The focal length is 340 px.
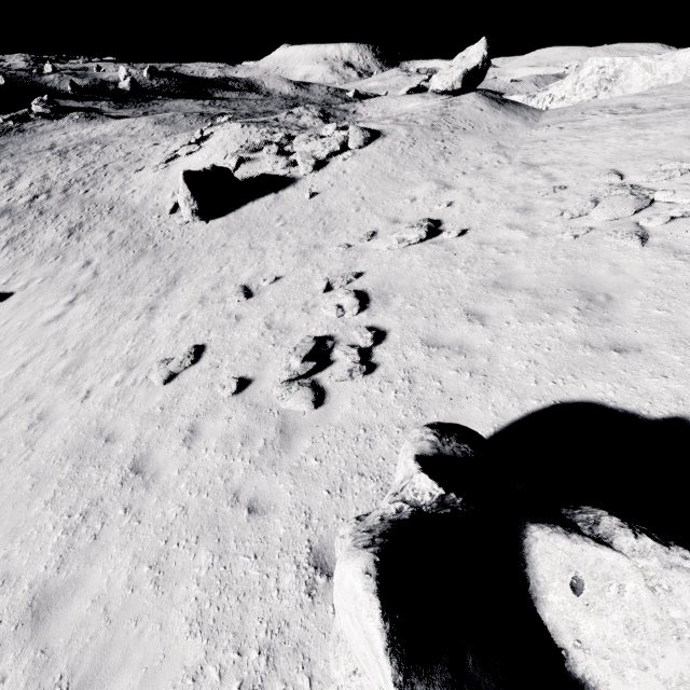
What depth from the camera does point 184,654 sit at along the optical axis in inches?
155

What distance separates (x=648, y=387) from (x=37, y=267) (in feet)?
76.9

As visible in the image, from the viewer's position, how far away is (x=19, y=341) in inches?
485

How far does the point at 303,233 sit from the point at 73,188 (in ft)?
72.8

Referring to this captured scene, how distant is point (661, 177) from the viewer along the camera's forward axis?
29.1 ft

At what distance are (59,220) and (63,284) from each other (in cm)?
888

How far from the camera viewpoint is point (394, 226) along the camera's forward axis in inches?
464

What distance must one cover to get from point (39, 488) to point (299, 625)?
612 centimetres

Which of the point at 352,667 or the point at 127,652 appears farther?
the point at 127,652

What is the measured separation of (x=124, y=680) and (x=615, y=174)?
574 inches

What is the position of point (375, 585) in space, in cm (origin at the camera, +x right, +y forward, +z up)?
(15, 174, -121)

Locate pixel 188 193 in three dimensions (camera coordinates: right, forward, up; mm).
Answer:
(-7318, 16094, 7066)

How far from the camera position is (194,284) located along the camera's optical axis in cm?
1243

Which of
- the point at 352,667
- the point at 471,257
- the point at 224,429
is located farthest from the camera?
the point at 471,257

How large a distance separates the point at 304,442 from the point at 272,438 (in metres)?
0.66

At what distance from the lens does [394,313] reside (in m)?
7.85

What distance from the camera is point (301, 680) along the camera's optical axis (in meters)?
3.47

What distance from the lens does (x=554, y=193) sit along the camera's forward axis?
33.6 feet

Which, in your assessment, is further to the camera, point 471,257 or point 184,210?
point 184,210

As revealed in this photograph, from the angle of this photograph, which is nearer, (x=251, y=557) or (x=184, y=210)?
(x=251, y=557)

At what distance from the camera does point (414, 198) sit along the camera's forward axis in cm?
1321

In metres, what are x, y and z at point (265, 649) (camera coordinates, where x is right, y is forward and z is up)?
(-0.86, 3.75, -3.31)

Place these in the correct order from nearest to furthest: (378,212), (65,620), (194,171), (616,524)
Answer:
(616,524) → (65,620) → (378,212) → (194,171)
